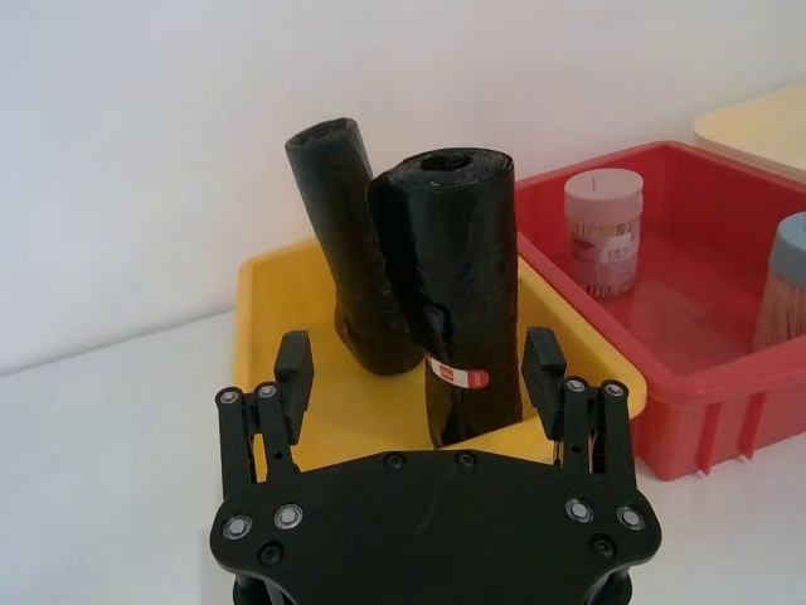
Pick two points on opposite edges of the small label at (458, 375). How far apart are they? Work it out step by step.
Actual size ~ 2.7 cm
Endpoints: (431, 368), (488, 383)
Apparent size = sqrt((488 - 431)**2 + (383 - 368)**2) = 59 px
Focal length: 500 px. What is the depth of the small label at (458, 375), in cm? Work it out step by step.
Distance = focal length * actual size / apparent size = 500 * 2.7 / 59 = 22.9 cm
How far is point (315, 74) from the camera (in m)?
0.365
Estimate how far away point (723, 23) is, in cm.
44.7
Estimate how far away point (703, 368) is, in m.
0.310
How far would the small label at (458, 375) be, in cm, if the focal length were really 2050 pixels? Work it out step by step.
Distance = focal length * actual size / apparent size = 2050 * 2.7 / 59 = 93.8 cm
